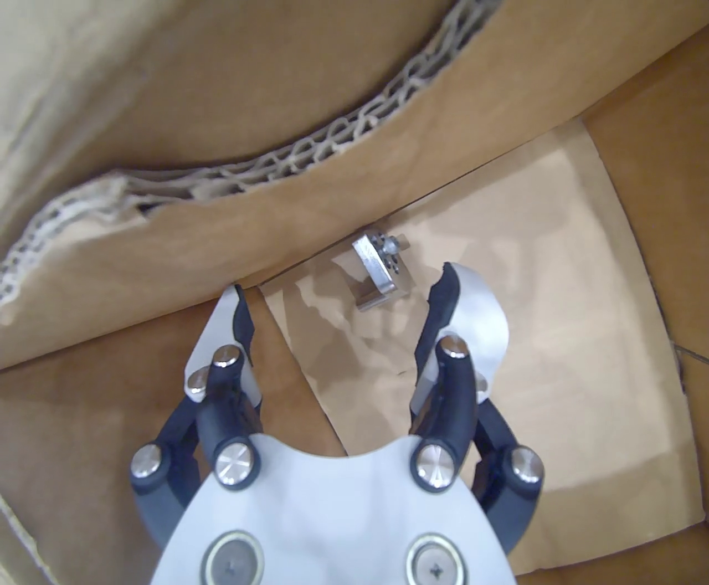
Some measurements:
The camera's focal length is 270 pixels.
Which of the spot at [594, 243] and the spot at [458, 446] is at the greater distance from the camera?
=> the spot at [594, 243]
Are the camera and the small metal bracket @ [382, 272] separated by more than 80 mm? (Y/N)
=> Y
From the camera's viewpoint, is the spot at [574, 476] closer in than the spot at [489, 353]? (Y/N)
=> N
